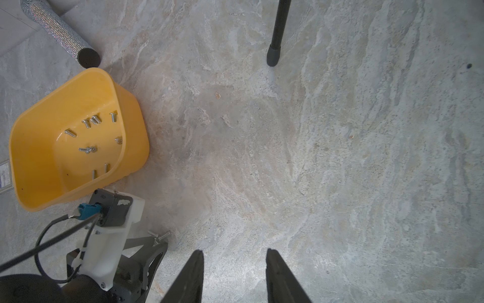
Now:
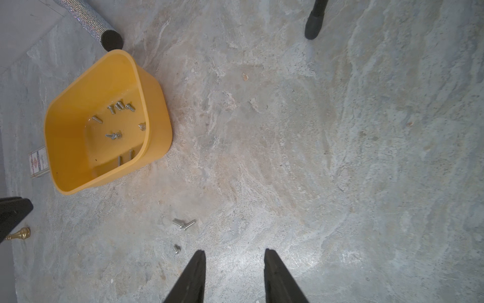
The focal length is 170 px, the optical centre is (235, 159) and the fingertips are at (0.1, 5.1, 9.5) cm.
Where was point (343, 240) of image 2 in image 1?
[306, 239]
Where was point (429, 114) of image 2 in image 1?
[364, 129]
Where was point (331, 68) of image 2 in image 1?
[289, 90]
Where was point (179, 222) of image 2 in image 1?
[156, 233]
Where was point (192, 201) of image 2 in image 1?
[169, 211]
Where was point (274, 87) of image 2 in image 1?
[243, 105]
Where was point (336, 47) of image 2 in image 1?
[292, 74]
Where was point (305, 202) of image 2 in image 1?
[273, 206]
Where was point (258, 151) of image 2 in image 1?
[230, 162]
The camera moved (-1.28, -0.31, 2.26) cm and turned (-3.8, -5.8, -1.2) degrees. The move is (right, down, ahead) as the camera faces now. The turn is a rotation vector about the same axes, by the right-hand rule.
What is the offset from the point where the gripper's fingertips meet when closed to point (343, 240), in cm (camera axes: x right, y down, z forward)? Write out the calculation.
Match in image 1: (306, 239)
Lens distortion: small
Without the rotation = (306, 239) rotated by (3.8, 5.8, 1.2) degrees = (323, 231)
Disparity in x = 323 - 343 = -20 px
Pixels from centre = 323 - 235 = 88 px
Depth = (focal length * move right - pixels from centre * move ahead) / disparity = (170 * (-1.28) - 88 * 2.26) / (-20) = (-217.6 - 198.88) / (-20) = -416.48 / (-20) = 20.8 cm
Right of the camera ~ 13.3 cm
Down from the camera ~ 9.2 cm
From the fingertips = (right, down, depth) - fingertips = (13.3, 9.2, 20.8) - (0.1, 5.1, 9.5) = (13.2, 4.1, 11.3) cm
Between the fingers? no
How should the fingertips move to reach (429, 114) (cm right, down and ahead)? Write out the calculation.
Match in image 1: (364, 129)
Lens distortion: small
Without the rotation = (364, 129) rotated by (3.8, 5.8, 1.2) degrees = (397, 117)
Disparity in x = 397 - 429 = -32 px
Pixels from centre = 397 - 235 = 162 px
Depth = (focal length * move right - pixels from centre * move ahead) / disparity = (170 * (-1.28) - 162 * 2.26) / (-32) = (-217.6 - 366.12) / (-32) = -583.72 / (-32) = 18.2 cm
Right of the camera ~ 20.9 cm
Down from the camera ~ -4.6 cm
From the fingertips = (right, down, depth) - fingertips = (20.9, -4.6, 18.2) - (0.1, 5.1, 9.5) = (20.8, -9.7, 8.7) cm
Between the fingers? no
